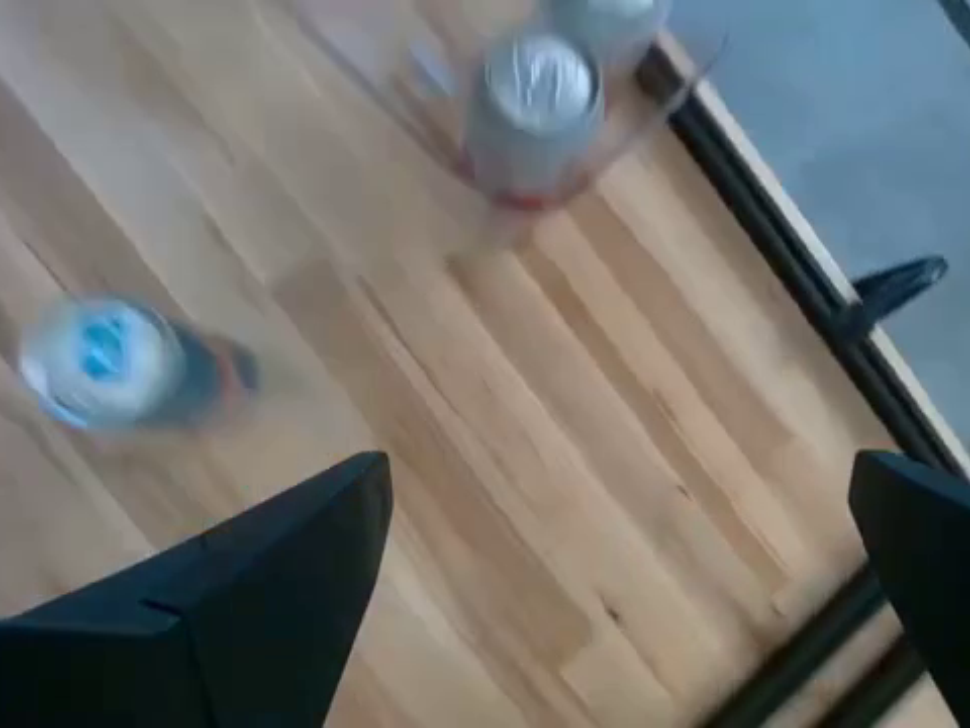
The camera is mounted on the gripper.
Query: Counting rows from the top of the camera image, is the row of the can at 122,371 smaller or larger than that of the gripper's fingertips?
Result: smaller
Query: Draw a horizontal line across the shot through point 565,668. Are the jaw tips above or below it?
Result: above
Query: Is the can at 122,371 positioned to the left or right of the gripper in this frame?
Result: left
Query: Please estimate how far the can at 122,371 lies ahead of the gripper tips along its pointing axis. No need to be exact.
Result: around 5 in
